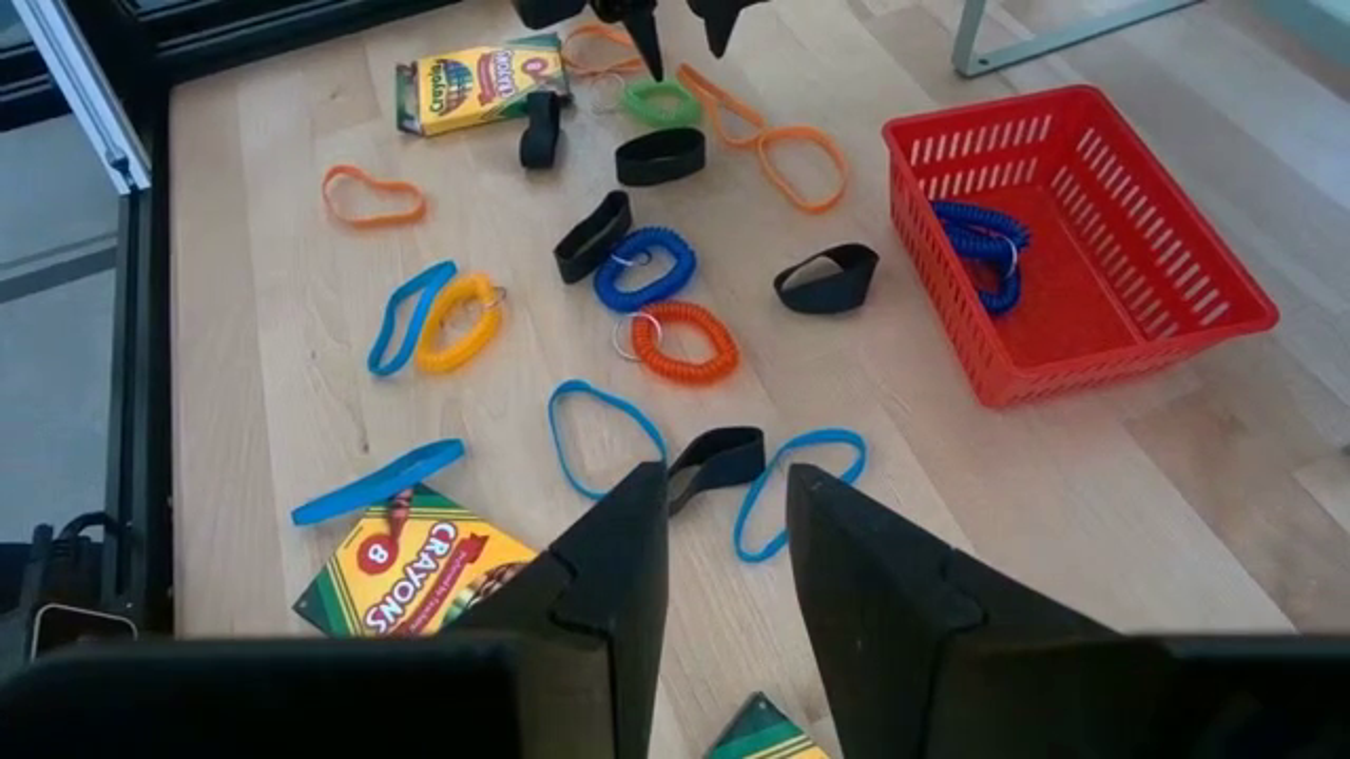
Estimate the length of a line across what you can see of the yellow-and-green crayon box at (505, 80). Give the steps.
Physical span ≈ 11.3 cm
Opposite edges: (397, 102), (565, 69)
Apparent span = sqrt((565 - 397)^2 + (102 - 69)^2) = 171 px
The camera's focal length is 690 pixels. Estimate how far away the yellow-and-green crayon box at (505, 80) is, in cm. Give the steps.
Depth = focal length * physical span / apparent span = 690 * 11.3 / 171 = 45.6 cm
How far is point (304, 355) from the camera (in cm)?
36.3
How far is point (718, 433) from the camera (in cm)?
30.1
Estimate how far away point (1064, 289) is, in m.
0.346
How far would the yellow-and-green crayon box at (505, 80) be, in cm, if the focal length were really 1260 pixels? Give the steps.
Depth = focal length * physical span / apparent span = 1260 * 11.3 / 171 = 83.3 cm
